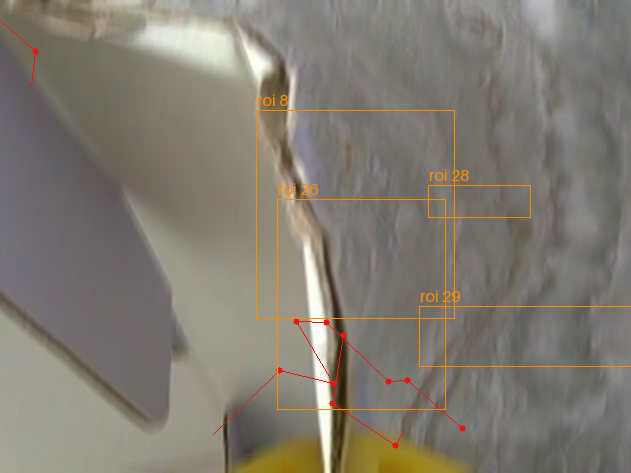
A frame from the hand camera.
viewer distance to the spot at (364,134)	25 centimetres
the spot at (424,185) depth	24 centimetres
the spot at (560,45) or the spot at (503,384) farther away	the spot at (560,45)
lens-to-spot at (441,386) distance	20 centimetres
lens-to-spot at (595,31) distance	26 centimetres
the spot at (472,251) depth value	22 centimetres
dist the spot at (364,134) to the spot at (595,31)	9 centimetres
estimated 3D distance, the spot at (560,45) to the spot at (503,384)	13 centimetres
